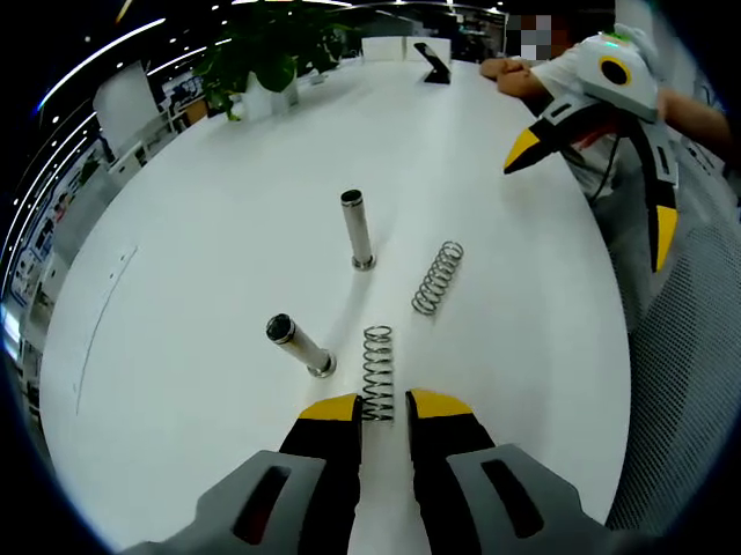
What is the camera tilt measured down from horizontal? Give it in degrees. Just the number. 56
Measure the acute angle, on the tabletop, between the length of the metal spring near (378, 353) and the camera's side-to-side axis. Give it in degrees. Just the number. 88
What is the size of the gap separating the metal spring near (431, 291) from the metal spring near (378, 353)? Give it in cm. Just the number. 2
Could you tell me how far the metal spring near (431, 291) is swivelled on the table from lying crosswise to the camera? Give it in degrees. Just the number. 58
